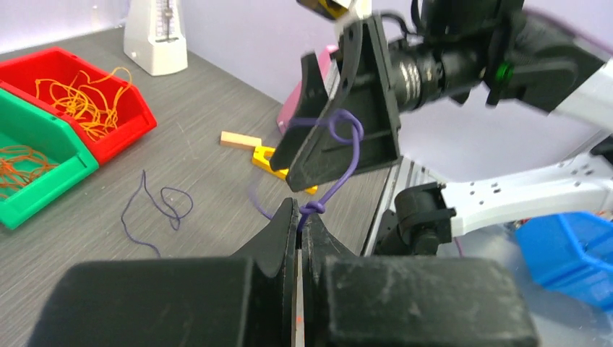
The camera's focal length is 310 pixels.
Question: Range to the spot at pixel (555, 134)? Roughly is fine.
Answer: Looks like 61 centimetres.

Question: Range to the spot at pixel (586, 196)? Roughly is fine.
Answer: Looks like 37 centimetres.

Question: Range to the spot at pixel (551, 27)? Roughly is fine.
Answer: Looks like 25 centimetres.

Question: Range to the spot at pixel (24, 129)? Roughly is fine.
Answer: Looks like 41 centimetres.

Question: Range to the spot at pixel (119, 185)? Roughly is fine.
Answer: Looks like 44 centimetres.

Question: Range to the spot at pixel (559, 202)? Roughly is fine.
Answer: Looks like 39 centimetres.

